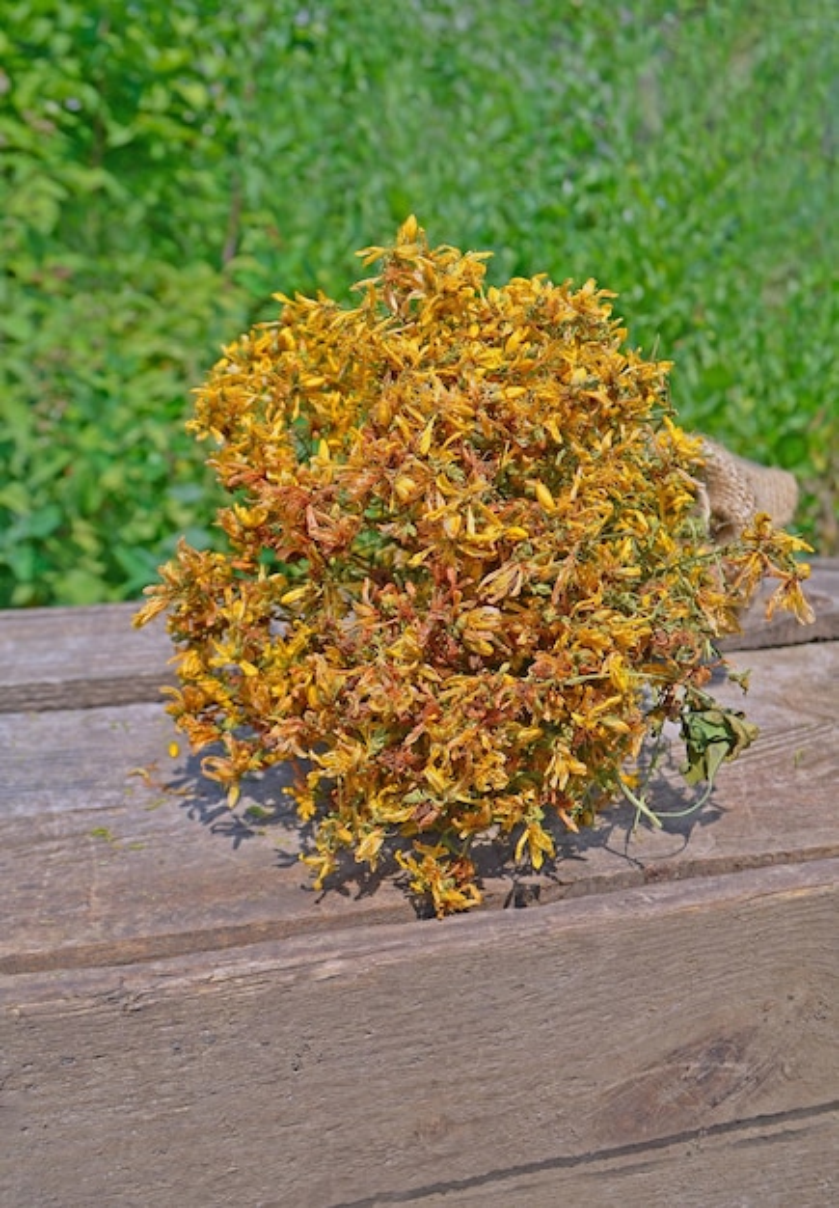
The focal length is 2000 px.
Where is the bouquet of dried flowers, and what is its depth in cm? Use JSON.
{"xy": [456, 566], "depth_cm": 62.8}
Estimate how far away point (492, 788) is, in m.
0.633
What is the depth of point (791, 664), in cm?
84.7
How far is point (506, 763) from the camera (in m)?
0.637
